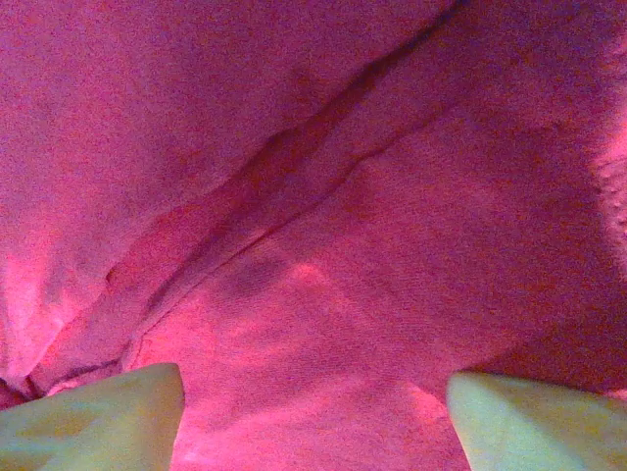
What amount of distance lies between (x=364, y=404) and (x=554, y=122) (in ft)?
0.273

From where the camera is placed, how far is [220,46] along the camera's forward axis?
8.1 cm

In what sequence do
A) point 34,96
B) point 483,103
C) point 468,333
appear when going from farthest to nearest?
point 34,96, point 468,333, point 483,103

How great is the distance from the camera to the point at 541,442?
0.199ft

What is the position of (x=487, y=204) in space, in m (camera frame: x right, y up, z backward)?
(0.032, 0.006, -0.071)

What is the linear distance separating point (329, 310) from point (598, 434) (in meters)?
0.058

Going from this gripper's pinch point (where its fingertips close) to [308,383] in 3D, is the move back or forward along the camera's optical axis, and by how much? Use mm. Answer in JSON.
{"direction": "forward", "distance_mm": 19}

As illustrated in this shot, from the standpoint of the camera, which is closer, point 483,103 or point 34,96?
point 483,103

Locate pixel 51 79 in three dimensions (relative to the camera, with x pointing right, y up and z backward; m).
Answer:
(-0.074, 0.045, -0.107)

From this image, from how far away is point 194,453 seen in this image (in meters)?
0.165

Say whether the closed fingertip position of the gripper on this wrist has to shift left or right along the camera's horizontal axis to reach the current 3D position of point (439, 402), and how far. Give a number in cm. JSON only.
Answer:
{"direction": "right", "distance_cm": 3.0}

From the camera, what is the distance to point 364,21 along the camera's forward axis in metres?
0.065

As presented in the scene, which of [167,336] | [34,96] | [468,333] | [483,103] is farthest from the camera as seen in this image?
[167,336]

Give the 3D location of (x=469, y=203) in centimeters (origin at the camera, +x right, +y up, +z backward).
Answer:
(3.0, 0.7, -7.3)

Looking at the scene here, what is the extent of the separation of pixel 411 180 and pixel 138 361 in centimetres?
13.6

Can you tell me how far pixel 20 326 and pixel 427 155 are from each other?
0.747 ft

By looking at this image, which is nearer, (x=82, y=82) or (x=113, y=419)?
(x=113, y=419)

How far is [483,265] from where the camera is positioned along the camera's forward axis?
0.077m

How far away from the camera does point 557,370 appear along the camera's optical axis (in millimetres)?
77

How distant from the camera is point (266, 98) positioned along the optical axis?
81 mm

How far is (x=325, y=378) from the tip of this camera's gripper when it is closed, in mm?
17

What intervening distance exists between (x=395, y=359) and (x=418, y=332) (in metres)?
0.011

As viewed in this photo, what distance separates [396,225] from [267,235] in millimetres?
34

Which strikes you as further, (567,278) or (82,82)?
(82,82)

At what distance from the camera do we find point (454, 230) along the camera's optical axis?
0.077 meters

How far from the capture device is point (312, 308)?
10.1 centimetres

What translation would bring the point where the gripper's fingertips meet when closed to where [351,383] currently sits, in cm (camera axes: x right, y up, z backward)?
(0.9, -0.5, -1.3)
